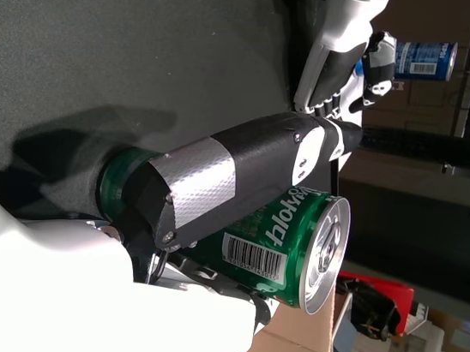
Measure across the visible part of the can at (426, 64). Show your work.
True size: about 5.2 cm
Edges: (426, 43), (426, 79)
Size in the image = 79 - 43 = 36 px
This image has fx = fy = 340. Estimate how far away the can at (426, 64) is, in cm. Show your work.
Depth = focal length * true size / size in the image = 340 * 5.2 / 36 = 49.1 cm
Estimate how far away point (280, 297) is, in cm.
14.1
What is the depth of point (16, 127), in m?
0.156
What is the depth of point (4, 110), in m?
0.150
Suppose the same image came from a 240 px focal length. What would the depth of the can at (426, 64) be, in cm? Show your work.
Depth = focal length * true size / size in the image = 240 * 5.2 / 36 = 34.7 cm
